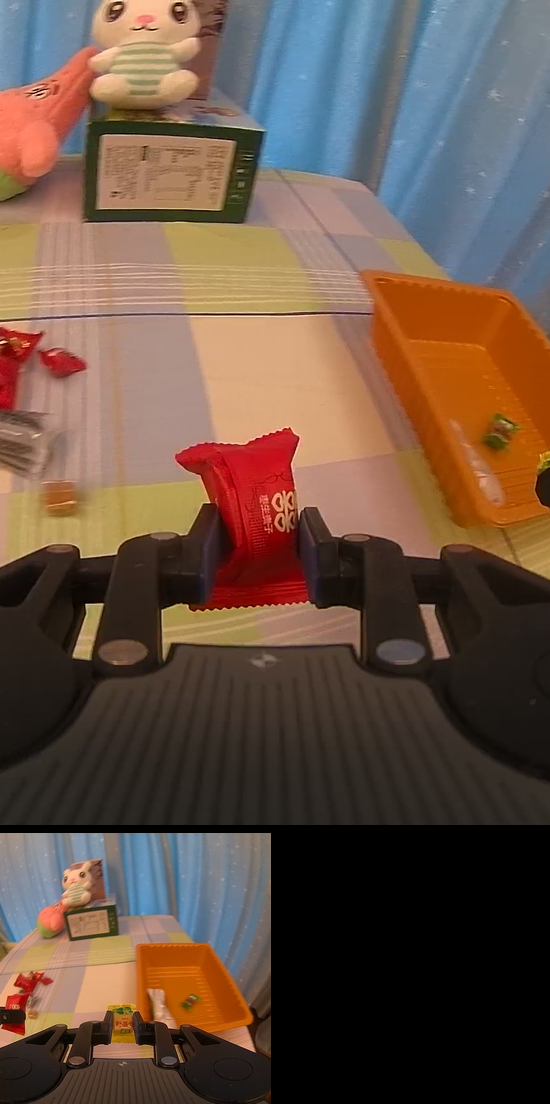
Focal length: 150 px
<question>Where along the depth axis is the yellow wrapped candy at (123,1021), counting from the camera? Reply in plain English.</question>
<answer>Close to 13.5 centimetres.</answer>
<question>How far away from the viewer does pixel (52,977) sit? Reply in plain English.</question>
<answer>It's roughly 43.6 centimetres from the lens.</answer>
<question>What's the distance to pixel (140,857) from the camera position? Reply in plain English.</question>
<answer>Pixel (140,857) sits about 70.7 centimetres away.</answer>
